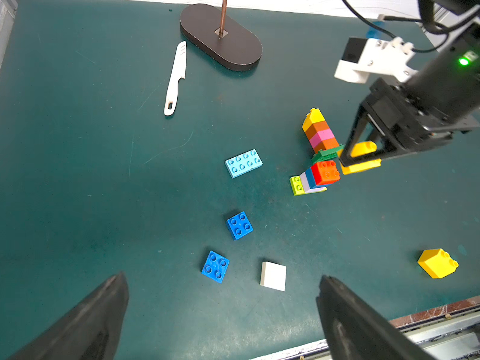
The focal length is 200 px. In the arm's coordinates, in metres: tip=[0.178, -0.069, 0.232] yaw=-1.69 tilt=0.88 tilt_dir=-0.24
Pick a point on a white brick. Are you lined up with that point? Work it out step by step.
White brick: pixel (273, 275)
Spot straight below the gripper: (202, 274)
Gap right in the image ≈ 0.105 m
Gap up in the image ≈ -0.003 m
Image right, in the arm's axes = (cos(yaw), sin(yaw)) = (cos(-1.69), sin(-1.69)) = (-0.119, -0.993)
Image up, in the arm's axes = (-sin(yaw), cos(yaw)) = (0.993, -0.119)
Move = gap right · image right + gap up · image up = 0.105 · (-0.119, -0.993) + (-0.003) · (0.993, -0.119) = (-0.015, -0.104) m
Target = tip + move = (0.178, -0.069) + (-0.015, -0.104) = (0.163, -0.173) m
Distance to move = √((-0.015)² + (-0.104)²) = 0.105 m
Lined up (within 0.02 m)? 0.105 ≥ 0.02, so no
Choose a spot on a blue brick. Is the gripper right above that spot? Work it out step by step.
Blue brick: pixel (215, 267)
Spot straight below the gripper: (202, 274)
Gap right in the image ≈ 0.019 m
Gap up in the image ≈ 0.008 m
Image right, in the arm's axes = (cos(yaw), sin(yaw)) = (cos(-1.69), sin(-1.69)) = (-0.119, -0.993)
Image up, in the arm's axes = (-sin(yaw), cos(yaw)) = (0.993, -0.119)
Move = gap right · image right + gap up · image up = 0.019 · (-0.119, -0.993) + 0.008 · (0.993, -0.119) = (0.006, -0.020) m
Target = tip + move = (0.178, -0.069) + (0.006, -0.020) = (0.184, -0.089) m
Distance to move = √(0.006² + (-0.020)²) = 0.021 m
Lined up (within 0.02 m)? 0.021 ≥ 0.02, so no
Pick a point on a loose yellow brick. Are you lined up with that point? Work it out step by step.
Loose yellow brick: pixel (437, 263)
Spot straight below the gripper: (202, 274)
Gap right in the image ≈ 0.385 m
Gap up in the image ≈ 0.011 m
Image right, in the arm's axes = (cos(yaw), sin(yaw)) = (cos(-1.69), sin(-1.69)) = (-0.119, -0.993)
Image up, in the arm's axes = (-sin(yaw), cos(yaw)) = (0.993, -0.119)
Move = gap right · image right + gap up · image up = 0.385 · (-0.119, -0.993) + 0.011 · (0.993, -0.119) = (-0.035, -0.384) m
Target = tip + move = (0.178, -0.069) + (-0.035, -0.384) = (0.143, -0.453) m
Distance to move = √((-0.035)² + (-0.384)²) = 0.386 m
Lined up (within 0.02 m)? 0.386 ≥ 0.02, so no
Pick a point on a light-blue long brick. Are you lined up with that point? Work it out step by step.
Light-blue long brick: pixel (243, 163)
Spot straight below the gripper: (202, 274)
Gap right in the image ≈ 0.069 m
Gap up in the image ≈ 0.171 m
Image right, in the arm's axes = (cos(yaw), sin(yaw)) = (cos(-1.69), sin(-1.69)) = (-0.119, -0.993)
Image up, in the arm's axes = (-sin(yaw), cos(yaw)) = (0.993, -0.119)
Move = gap right · image right + gap up · image up = 0.069 · (-0.119, -0.993) + 0.171 · (0.993, -0.119) = (0.162, -0.089) m
Target = tip + move = (0.178, -0.069) + (0.162, -0.089) = (0.340, -0.158) m
Distance to move = √(0.162² + (-0.089)²) = 0.185 m
Lined up (within 0.02 m)? 0.185 ≥ 0.02, so no
